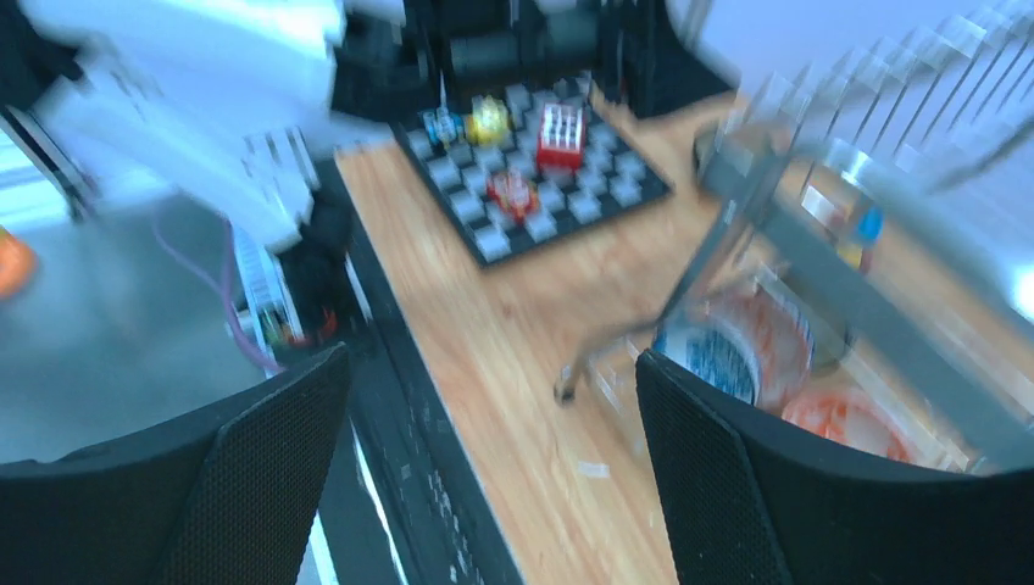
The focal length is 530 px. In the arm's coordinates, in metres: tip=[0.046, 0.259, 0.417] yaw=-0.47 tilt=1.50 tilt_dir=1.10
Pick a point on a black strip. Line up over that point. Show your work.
Black strip: at (404, 427)
Where the gripper would land: (484, 574)
Error right in the picture ≈ -0.089 m
Error up in the picture ≈ 0.137 m
Picture right, in the arm's axes = (cos(yaw), sin(yaw)) = (cos(-0.47), sin(-0.47)) = (0.892, -0.453)
Picture up, in the arm's axes = (-sin(yaw), cos(yaw)) = (0.453, 0.892)
Move = error right * picture right + error up * picture up = -0.089 * (0.892, -0.453) + 0.137 * (0.453, 0.892) = (-0.017, 0.163) m
Goal = tip + move = (0.046, 0.259) + (-0.017, 0.163) = (0.029, 0.422) m
Distance to move = sqrt((-0.017)^2 + 0.163^2) = 0.164 m
Lined up already (within 0.02 m)? 0.164 >= 0.02, so no
